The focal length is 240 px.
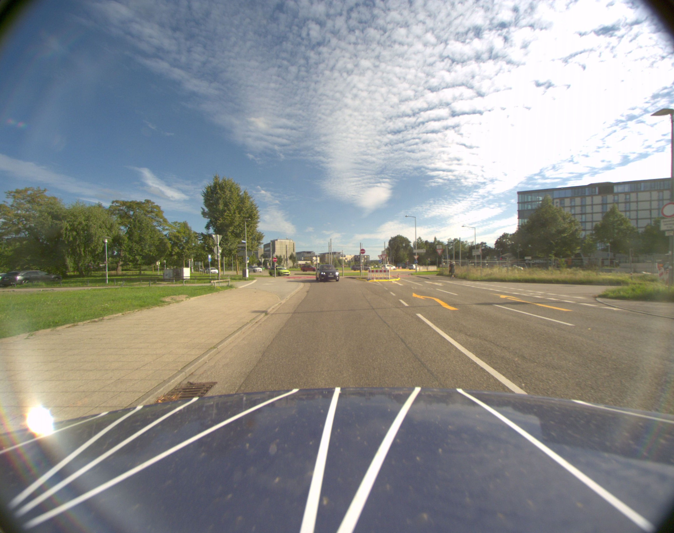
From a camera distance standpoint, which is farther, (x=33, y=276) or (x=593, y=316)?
(x=33, y=276)

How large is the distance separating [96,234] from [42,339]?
3666 cm

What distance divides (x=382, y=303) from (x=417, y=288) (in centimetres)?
688

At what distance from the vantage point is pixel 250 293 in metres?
14.0

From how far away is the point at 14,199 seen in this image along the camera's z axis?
108ft

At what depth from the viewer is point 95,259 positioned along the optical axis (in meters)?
34.3

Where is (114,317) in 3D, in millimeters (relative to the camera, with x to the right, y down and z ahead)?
(-6662, 1438, 7051)

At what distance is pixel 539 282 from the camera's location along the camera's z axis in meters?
19.4

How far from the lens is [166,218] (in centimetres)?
4579

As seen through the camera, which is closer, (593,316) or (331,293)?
(593,316)

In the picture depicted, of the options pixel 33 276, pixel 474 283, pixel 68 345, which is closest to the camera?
pixel 68 345

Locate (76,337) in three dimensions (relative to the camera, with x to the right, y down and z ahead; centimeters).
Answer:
(-603, 157, 545)

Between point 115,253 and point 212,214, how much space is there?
22.8m

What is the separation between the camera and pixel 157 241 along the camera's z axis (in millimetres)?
36268

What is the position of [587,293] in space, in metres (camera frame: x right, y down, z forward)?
(13.72, 1.37, 13.02)

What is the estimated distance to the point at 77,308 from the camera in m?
8.21

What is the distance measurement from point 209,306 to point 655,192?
132068 mm

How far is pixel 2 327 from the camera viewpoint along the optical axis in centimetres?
557

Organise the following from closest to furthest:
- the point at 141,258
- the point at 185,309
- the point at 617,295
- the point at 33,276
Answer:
the point at 185,309 < the point at 617,295 < the point at 33,276 < the point at 141,258

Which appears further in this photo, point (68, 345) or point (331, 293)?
point (331, 293)

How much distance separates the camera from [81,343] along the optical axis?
5.02 meters

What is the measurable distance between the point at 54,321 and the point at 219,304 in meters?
4.56

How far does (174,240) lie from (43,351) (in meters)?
51.5
